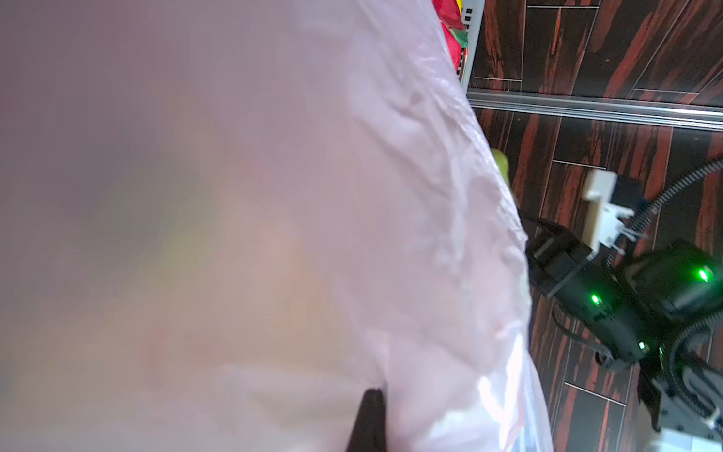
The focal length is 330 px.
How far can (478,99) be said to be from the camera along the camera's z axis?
0.823 m

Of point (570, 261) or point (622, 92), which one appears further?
point (622, 92)

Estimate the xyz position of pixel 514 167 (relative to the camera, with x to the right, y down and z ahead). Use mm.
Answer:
(378, -133, 777)

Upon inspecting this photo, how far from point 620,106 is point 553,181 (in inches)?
7.96

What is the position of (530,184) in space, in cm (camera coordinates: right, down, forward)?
(40.5, -9.3, 75.6)

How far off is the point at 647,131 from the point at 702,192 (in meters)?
0.158

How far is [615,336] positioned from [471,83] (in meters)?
0.660

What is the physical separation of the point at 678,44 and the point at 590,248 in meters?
0.468

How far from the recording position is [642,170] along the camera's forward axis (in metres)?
0.670

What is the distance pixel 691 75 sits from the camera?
1.825ft

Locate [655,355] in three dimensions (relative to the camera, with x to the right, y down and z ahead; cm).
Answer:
(28.9, 11.8, 30.3)

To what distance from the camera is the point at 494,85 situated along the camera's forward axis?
2.571 ft

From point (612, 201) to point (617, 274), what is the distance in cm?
7.1

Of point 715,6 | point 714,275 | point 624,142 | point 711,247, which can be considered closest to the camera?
point 714,275

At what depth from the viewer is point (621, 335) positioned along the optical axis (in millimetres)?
310

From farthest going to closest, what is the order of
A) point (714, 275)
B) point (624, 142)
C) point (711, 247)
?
point (624, 142) > point (711, 247) > point (714, 275)

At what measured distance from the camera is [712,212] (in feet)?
2.001

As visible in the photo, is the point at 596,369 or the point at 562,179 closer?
the point at 596,369

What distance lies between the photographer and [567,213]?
0.714m

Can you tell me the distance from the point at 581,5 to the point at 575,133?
31.2cm

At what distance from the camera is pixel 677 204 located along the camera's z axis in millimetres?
635

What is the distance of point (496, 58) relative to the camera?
2.263ft

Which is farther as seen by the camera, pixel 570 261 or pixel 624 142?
pixel 624 142
